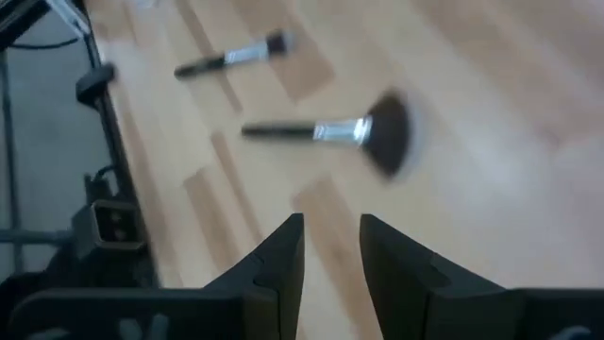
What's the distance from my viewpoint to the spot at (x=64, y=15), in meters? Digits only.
0.409

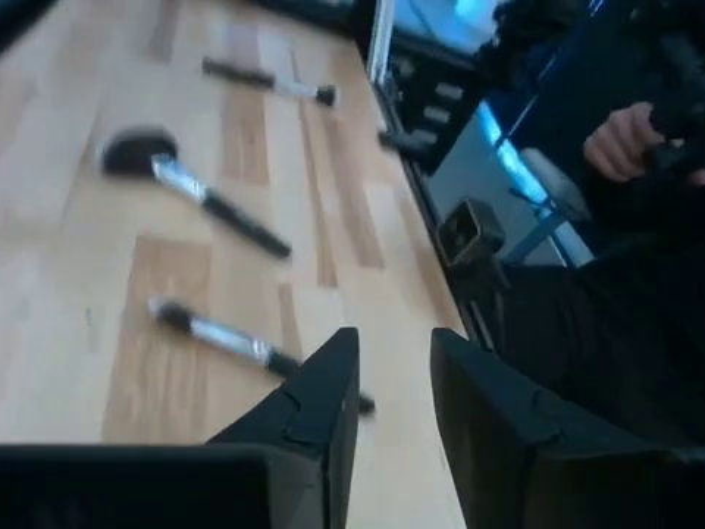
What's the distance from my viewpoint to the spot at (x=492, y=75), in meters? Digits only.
0.749

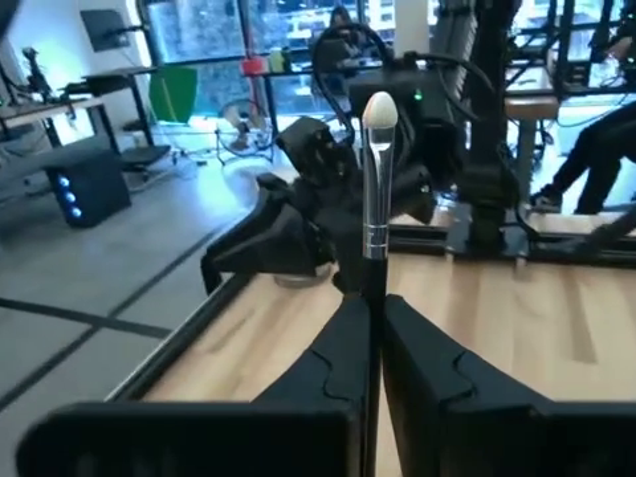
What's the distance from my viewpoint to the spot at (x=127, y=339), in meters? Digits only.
2.046

